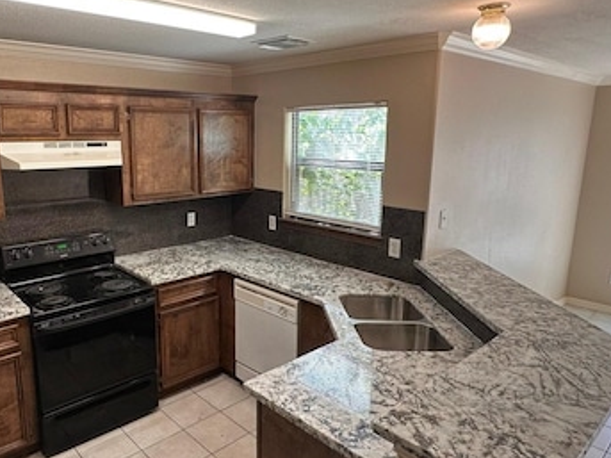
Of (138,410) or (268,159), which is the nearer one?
(138,410)

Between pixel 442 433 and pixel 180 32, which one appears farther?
pixel 180 32

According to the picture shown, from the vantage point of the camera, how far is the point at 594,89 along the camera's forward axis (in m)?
5.01

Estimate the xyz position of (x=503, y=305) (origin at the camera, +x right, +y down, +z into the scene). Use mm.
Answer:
(887, 353, 2282)

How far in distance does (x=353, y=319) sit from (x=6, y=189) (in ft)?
7.62

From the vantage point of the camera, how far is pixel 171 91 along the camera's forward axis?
308 cm

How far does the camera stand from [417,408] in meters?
1.19

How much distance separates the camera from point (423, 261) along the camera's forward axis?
301 cm

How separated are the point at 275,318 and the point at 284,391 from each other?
1.28 meters

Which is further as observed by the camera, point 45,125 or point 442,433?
point 45,125

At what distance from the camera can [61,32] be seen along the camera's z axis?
7.57 ft

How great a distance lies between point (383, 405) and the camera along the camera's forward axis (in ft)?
5.09

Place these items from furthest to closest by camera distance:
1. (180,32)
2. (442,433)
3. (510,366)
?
(180,32)
(510,366)
(442,433)

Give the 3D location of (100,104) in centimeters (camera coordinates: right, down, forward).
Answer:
(-135, -81, 274)

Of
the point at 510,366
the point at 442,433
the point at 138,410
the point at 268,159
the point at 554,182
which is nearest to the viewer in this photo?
the point at 442,433

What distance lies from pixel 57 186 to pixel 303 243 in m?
1.89

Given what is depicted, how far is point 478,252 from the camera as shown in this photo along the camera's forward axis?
357 cm

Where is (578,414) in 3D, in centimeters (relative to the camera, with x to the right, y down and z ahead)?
(64, 44, 122)

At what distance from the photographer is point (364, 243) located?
326cm

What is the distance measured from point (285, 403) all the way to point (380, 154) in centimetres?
201

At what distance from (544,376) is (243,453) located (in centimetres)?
189

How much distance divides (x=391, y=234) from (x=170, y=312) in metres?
1.60

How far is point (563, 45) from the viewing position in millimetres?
3228
